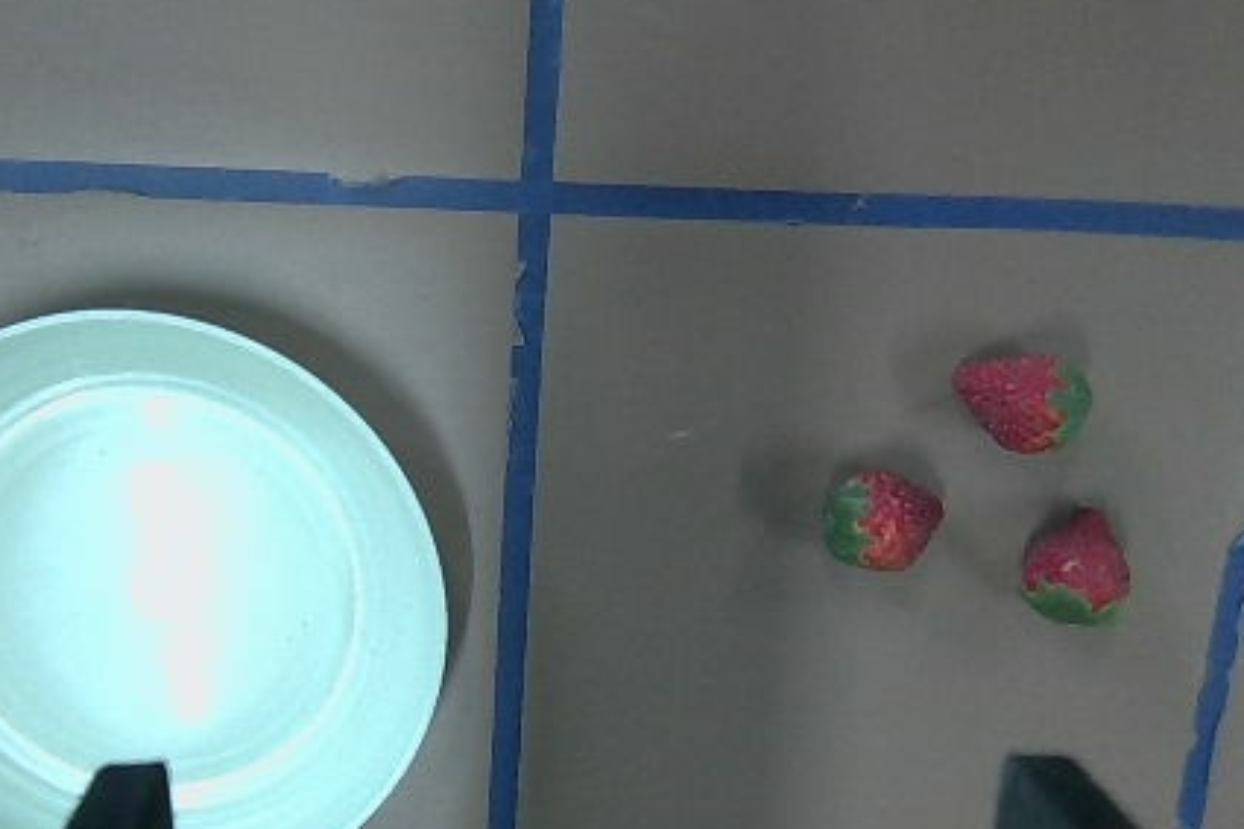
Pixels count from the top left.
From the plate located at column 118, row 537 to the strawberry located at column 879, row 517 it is two hundred forty millimetres.
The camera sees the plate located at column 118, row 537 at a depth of four hundred forty-three millimetres.
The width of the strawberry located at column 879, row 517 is thirty-two millimetres.
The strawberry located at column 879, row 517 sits four hundred nineteen millimetres from the camera.
